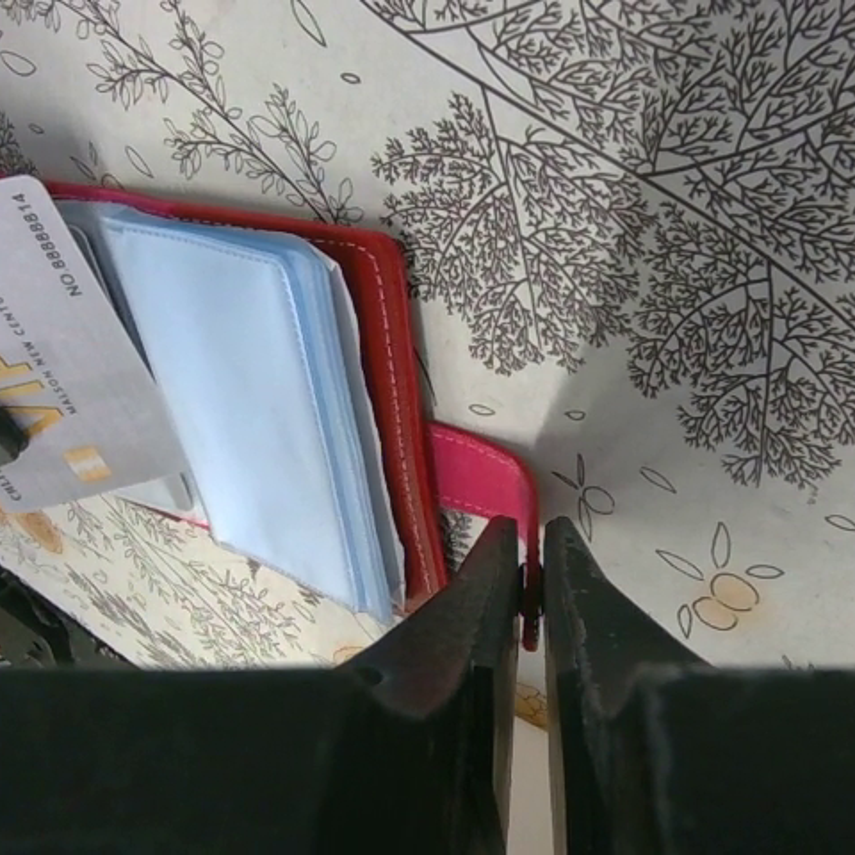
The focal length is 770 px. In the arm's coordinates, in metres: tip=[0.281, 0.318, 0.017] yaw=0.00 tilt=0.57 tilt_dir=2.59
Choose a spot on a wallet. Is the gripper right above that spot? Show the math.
Wallet: at (447, 471)
Spot straight below the gripper: (560, 496)
Error right in the image ≈ -0.025 m
Error up in the image ≈ 0.000 m
Image right, in the arm's axes = (cos(yaw), sin(yaw)) = (cos(0.00), sin(0.00)) = (1.000, 0.000)
Image up, in the arm's axes = (-sin(yaw), cos(yaw)) = (0.000, 1.000)
Move = error right × image right + error up × image up = -0.025 × (1.000, 0.000) + 0.000 × (0.000, 1.000) = (-0.025, 0.000) m
Target = tip + move = (0.281, 0.318) + (-0.025, 0.000) = (0.256, 0.318) m
Length of the move = √((-0.025)² + 0.000²) = 0.025 m
Lined up (within 0.02 m)? 0.025 ≥ 0.02, so no
